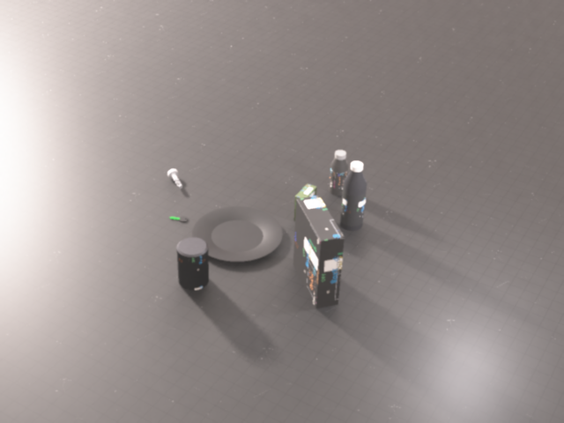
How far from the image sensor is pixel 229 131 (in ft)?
8.76

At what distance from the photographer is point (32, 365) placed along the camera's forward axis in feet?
6.08

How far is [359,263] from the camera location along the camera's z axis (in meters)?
2.17

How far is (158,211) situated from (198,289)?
13.66 inches

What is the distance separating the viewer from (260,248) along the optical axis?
218.6 centimetres

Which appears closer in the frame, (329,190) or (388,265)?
(388,265)

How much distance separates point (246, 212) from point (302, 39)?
1.14 m

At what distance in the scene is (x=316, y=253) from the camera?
194.8 centimetres

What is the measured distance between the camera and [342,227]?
2284 millimetres

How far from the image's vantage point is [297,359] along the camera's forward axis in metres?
1.89

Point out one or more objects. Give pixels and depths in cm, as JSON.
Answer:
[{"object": "bottle", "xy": [353, 198], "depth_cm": 221.4}, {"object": "can", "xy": [193, 263], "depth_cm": 201.2}]

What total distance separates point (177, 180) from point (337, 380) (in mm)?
829

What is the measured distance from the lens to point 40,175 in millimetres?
2440

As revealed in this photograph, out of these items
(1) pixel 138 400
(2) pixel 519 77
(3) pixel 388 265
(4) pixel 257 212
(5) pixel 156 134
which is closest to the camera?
(1) pixel 138 400

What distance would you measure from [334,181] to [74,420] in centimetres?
99.5

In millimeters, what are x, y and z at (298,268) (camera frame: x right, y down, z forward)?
(40, 139, 2113)

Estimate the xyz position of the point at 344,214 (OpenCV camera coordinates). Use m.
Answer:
(0.163, 0.008, 2.257)

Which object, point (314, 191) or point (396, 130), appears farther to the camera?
point (396, 130)
